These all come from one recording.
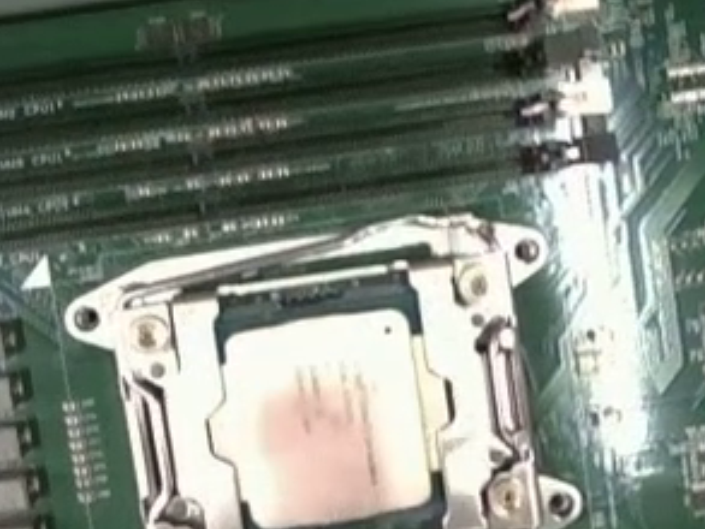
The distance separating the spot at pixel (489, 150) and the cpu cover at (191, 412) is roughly 0.083 m.
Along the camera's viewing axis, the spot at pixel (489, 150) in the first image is 0.203 m out.
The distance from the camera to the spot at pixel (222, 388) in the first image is 0.195 m.
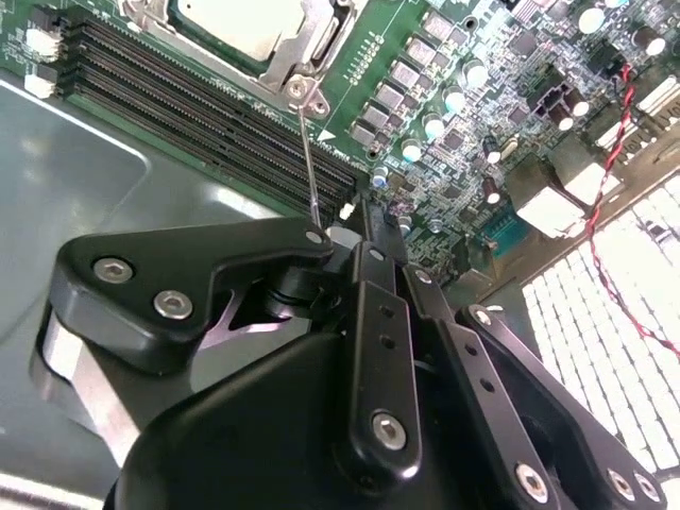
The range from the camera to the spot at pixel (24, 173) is 0.165 m.
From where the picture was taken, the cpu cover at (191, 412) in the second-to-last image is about 0.194 m away.
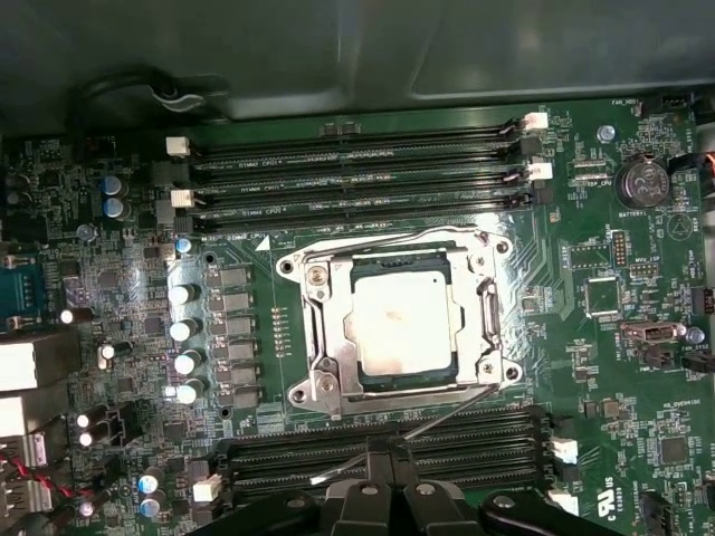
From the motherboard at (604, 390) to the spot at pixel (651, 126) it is 0.122 m.
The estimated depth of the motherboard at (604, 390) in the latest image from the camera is 0.199 m.
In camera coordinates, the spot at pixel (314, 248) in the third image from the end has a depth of 0.200 m.
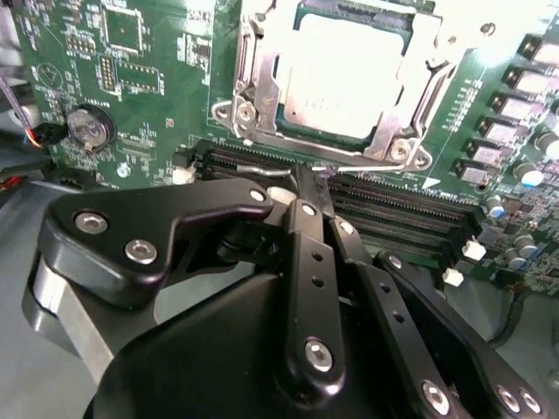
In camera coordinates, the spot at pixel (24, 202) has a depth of 0.184 m.
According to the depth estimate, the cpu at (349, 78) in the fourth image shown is 0.134 m from the camera.
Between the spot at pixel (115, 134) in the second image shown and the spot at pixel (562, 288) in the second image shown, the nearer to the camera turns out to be the spot at pixel (562, 288) in the second image shown.
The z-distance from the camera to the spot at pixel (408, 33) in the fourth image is 0.123 m.
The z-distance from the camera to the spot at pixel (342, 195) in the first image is 0.201 m.
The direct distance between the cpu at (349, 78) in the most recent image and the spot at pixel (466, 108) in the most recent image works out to 0.051 m.
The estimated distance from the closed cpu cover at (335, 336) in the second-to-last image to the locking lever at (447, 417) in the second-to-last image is 0.061 m.
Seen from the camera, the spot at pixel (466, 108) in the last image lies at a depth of 0.140 m.
